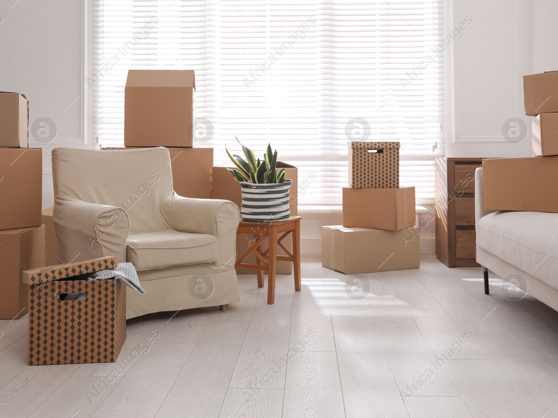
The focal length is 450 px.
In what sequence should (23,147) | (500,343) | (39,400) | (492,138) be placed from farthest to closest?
(492,138), (23,147), (500,343), (39,400)

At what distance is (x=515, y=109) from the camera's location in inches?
141

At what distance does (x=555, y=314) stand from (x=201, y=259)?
5.66 feet

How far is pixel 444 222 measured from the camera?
3364 mm

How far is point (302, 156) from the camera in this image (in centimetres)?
374

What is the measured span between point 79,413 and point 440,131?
131 inches

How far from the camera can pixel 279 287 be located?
2760 millimetres

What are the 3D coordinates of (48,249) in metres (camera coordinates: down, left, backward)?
(0.25, 1.44, -2.78)

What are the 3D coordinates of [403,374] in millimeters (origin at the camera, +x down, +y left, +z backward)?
(566, -425, -1521)

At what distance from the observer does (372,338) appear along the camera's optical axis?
1.88m

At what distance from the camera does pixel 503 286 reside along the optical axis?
2.73 meters

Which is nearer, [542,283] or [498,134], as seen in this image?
[542,283]

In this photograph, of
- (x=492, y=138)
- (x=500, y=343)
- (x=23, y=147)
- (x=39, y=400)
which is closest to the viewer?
(x=39, y=400)

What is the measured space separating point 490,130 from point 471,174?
0.63 m

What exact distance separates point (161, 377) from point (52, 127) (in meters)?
2.87

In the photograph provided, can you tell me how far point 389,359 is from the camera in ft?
5.40

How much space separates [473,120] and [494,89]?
30cm

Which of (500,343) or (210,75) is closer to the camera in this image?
(500,343)

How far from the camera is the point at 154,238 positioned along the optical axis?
2155 mm

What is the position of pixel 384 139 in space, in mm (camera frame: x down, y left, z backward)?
(-581, -886, -3727)

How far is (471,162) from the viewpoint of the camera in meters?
3.24

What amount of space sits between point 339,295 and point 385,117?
180cm
